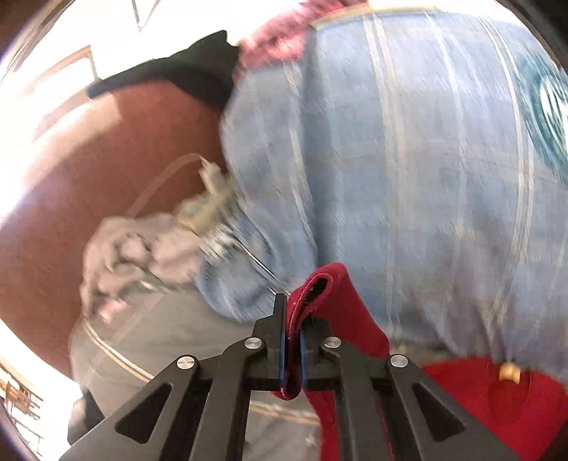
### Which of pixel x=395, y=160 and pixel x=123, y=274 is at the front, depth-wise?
Pixel x=395, y=160.

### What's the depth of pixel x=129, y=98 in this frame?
290 mm.

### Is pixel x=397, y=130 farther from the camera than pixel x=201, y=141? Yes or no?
No.

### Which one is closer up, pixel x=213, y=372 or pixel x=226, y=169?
Pixel x=213, y=372.

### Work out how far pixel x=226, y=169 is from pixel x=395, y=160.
350 mm.

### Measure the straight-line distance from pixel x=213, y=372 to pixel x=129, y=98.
511 mm.

